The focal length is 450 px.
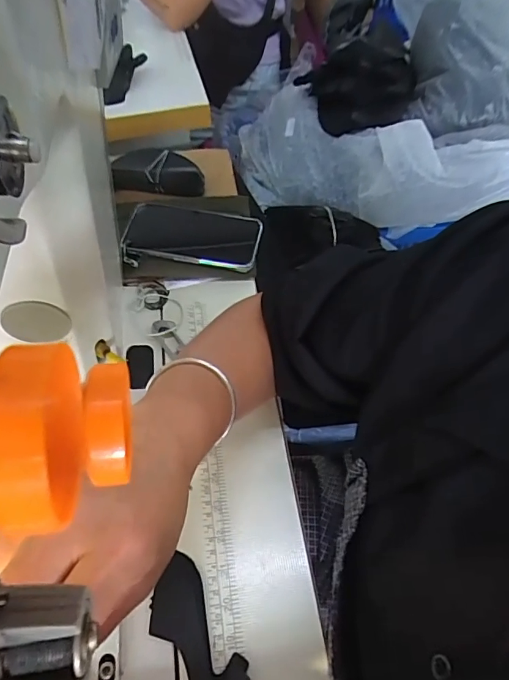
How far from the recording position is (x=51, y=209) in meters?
0.258

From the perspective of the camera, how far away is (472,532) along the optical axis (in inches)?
8.74

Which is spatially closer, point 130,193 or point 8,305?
point 8,305

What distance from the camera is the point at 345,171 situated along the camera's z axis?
778 mm

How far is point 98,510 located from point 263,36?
123.6 cm

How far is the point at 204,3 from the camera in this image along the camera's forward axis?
1005 millimetres

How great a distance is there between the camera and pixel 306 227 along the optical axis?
2.390 feet

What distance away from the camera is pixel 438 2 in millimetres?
773

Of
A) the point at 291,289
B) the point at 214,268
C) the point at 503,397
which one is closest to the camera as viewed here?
the point at 503,397

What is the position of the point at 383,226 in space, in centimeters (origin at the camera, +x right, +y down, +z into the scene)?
(23.3, -20.3, 81.3)

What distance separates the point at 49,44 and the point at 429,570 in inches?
12.72

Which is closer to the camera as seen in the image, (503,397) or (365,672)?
(503,397)

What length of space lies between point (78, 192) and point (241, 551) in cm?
30.1

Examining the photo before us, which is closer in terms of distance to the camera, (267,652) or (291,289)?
(267,652)

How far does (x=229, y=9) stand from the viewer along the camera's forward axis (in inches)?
40.45

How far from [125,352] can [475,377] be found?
1.173ft

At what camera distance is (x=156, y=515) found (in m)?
0.186

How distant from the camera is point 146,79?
0.817m

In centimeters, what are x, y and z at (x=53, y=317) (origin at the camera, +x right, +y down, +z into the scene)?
(-14.5, -1.6, 32.5)

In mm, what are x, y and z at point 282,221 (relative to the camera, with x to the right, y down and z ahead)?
(46, -193, 735)

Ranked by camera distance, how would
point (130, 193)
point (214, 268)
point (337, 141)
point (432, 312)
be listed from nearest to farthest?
point (432, 312), point (214, 268), point (130, 193), point (337, 141)

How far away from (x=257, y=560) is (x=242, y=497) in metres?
0.053

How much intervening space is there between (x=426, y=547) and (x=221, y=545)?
191 mm
